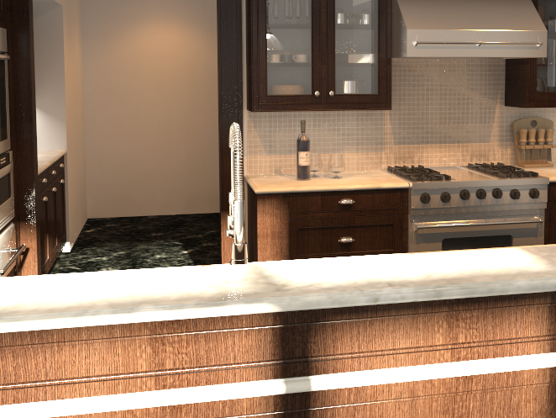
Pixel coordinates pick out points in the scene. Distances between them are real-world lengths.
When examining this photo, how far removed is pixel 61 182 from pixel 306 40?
2.87 meters

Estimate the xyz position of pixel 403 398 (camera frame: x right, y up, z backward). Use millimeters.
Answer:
(290, -431, -1743)

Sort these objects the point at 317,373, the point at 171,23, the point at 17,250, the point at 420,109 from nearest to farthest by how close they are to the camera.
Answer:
the point at 317,373
the point at 17,250
the point at 420,109
the point at 171,23

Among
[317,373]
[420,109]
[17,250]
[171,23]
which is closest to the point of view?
[317,373]

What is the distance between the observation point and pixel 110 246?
700 cm

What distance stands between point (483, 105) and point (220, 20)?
192 centimetres

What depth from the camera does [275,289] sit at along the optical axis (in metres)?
1.71

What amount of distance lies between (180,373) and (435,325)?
1.90ft

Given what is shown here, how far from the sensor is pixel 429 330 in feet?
5.68

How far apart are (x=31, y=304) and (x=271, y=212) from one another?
2.79 m

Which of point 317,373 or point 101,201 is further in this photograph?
point 101,201

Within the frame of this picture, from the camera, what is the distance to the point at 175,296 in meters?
1.67

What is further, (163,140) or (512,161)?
(163,140)

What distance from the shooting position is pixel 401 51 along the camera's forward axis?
4443 millimetres

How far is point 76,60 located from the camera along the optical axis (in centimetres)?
738

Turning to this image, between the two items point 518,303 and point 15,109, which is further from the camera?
point 15,109

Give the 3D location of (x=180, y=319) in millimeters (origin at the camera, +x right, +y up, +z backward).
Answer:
(-204, -228, -1618)

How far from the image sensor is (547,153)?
5.16m

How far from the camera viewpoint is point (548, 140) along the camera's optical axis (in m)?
5.09

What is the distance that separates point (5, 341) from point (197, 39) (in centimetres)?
694

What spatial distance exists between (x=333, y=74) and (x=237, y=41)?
0.68 metres

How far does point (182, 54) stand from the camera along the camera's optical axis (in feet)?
26.8

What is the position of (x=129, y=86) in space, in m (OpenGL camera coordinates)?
(-1.62, 1.34, -8.16)
